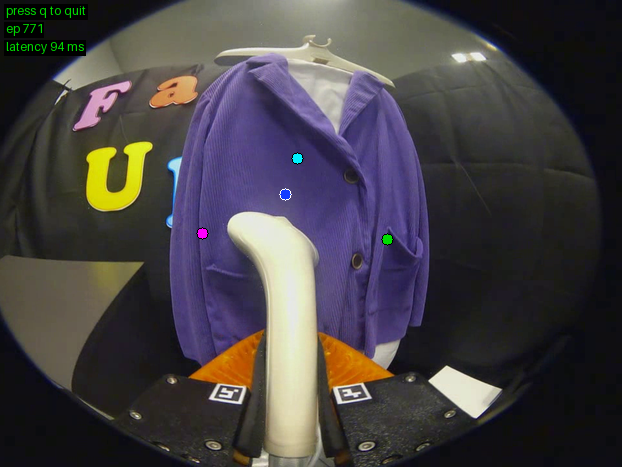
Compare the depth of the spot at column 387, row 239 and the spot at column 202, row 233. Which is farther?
The spot at column 387, row 239
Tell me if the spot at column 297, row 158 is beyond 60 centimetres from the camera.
No
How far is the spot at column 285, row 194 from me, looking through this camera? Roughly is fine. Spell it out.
Twenty-six centimetres
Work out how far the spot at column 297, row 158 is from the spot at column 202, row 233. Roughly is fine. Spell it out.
Sixteen centimetres
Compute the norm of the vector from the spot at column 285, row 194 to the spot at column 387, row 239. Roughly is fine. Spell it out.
Sixteen centimetres
